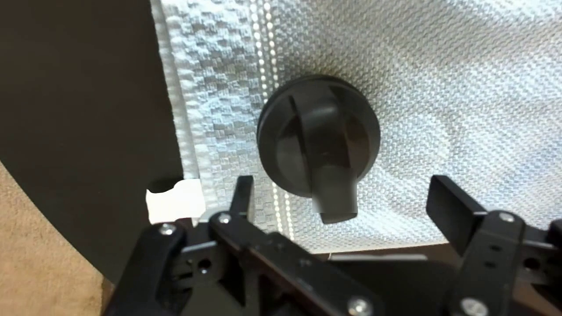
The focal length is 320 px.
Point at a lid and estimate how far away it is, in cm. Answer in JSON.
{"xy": [318, 136], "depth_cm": 17.0}
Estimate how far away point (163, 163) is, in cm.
23.8
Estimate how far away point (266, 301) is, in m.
0.103
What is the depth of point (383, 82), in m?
0.219
